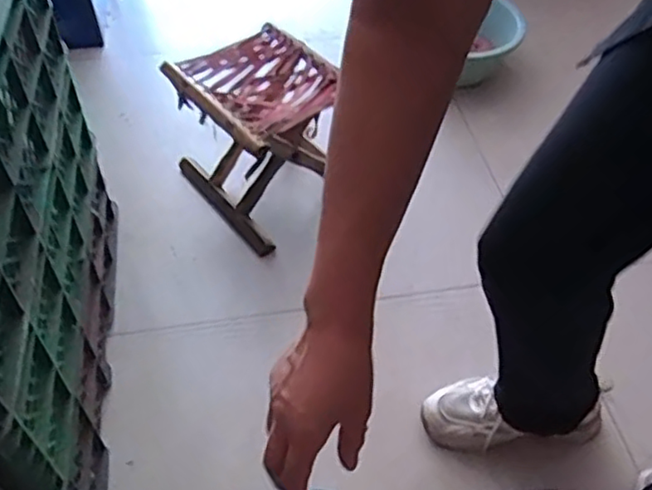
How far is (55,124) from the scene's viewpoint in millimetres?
854

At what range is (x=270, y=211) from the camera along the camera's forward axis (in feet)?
4.11

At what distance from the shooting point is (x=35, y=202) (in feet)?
2.45

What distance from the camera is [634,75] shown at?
1.916 ft

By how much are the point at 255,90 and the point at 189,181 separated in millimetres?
263

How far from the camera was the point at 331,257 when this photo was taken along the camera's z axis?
1.476 feet

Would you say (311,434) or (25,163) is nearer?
(311,434)

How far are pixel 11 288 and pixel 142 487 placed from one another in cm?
38.3

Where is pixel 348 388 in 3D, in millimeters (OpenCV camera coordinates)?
(16, 103, 464)

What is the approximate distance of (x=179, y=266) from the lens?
3.760 ft

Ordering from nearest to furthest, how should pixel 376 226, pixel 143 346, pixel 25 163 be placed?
pixel 376 226 → pixel 25 163 → pixel 143 346

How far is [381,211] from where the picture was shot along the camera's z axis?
1.477 feet

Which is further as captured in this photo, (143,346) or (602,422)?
(143,346)

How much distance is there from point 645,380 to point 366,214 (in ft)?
2.90

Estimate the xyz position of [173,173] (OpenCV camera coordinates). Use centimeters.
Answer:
(-30.3, -14.1, 128.8)

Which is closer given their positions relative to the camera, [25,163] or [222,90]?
[25,163]

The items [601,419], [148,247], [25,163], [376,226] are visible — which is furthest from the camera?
[148,247]

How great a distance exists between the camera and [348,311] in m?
0.46

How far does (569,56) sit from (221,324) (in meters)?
0.97

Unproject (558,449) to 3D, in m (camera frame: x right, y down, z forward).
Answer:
(0.339, 0.298, 0.942)

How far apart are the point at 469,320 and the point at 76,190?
2.234 feet

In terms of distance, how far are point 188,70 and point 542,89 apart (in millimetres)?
802

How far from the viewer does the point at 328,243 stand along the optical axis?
0.45 meters
